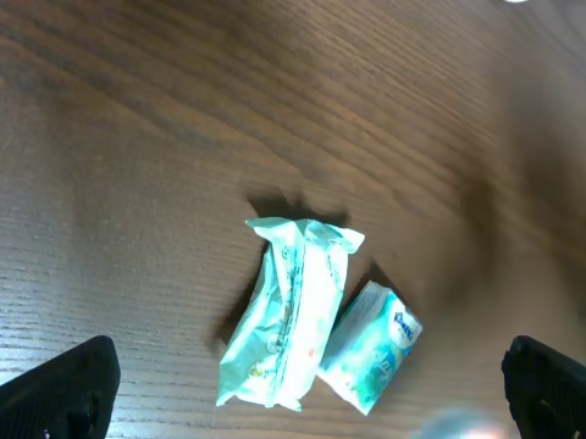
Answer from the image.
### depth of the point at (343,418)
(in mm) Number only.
289

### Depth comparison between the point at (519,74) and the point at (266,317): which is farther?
point at (519,74)

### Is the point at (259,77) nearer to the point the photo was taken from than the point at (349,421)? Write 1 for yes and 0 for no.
1

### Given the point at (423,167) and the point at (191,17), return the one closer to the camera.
point at (191,17)

